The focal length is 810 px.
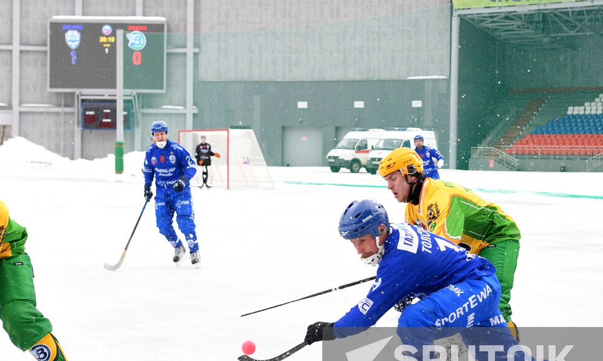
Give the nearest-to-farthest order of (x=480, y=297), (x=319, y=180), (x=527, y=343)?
(x=480, y=297) → (x=527, y=343) → (x=319, y=180)

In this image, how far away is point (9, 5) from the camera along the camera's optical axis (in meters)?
37.8

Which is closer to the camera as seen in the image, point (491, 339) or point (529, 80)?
point (491, 339)

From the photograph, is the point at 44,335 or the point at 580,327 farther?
the point at 580,327

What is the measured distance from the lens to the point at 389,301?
11.1 feet

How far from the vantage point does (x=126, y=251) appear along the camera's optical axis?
332 inches

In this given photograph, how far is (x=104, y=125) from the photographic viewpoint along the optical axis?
37.0m

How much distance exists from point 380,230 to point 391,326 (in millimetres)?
2066

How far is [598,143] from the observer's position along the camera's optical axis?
107 ft

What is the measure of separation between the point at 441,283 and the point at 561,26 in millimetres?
33575

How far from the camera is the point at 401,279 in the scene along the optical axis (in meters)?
3.39

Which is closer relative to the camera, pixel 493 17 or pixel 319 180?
pixel 319 180

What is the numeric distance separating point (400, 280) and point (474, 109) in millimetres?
33537

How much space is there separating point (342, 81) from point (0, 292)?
107 ft

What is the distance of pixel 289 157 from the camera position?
3721 cm

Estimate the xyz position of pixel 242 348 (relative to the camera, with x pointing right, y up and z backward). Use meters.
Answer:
(-0.32, -0.90, -4.33)

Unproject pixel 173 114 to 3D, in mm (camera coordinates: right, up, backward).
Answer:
(-5938, 3054, -37491)

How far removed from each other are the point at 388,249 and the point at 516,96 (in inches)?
1438

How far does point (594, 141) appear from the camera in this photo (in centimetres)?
3281

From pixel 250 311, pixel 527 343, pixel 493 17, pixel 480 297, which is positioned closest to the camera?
pixel 480 297

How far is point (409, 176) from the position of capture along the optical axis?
4161mm

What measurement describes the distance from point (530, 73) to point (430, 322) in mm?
36539

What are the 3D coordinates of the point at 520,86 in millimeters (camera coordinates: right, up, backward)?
(10283, 4397, -38189)
